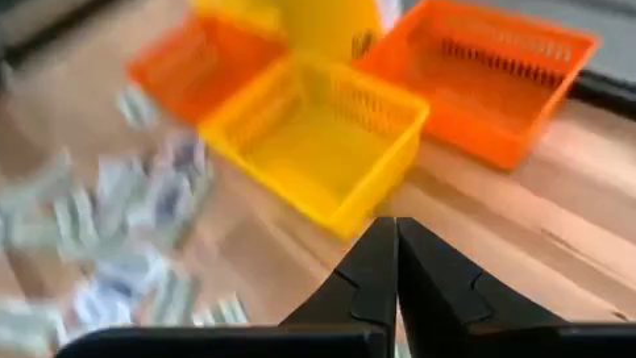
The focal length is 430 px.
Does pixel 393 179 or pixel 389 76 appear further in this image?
pixel 389 76

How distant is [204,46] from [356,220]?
290 millimetres

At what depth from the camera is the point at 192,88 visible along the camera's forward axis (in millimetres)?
466

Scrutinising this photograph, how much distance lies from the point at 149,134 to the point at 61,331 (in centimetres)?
19.0

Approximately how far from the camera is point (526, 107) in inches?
12.89

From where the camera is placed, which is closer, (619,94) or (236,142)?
(619,94)

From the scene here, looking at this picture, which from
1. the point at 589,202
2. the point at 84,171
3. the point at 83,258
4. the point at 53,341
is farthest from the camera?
the point at 84,171

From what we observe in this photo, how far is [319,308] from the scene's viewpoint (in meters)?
0.063

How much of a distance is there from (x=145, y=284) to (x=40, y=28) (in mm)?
511

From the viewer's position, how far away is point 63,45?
0.606 metres

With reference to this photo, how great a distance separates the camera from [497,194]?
0.974 feet

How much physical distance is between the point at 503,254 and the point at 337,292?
9.38 inches

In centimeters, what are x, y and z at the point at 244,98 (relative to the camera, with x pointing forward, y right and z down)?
(36.1, -6.0, -6.8)

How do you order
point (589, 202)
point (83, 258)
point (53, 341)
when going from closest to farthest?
point (589, 202) < point (53, 341) < point (83, 258)

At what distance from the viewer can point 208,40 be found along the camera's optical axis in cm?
47.6

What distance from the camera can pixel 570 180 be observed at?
0.286 meters

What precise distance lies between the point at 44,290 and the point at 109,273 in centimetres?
5.9

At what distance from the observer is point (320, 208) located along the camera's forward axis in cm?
33.0

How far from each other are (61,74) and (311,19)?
39.0 cm

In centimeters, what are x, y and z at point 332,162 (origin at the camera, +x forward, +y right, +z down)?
(35.4, 1.3, -1.4)

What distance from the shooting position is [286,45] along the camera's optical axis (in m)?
0.373

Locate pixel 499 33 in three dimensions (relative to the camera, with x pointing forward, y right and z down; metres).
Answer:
(0.334, 0.149, -0.120)

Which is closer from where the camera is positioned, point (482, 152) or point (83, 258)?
point (482, 152)
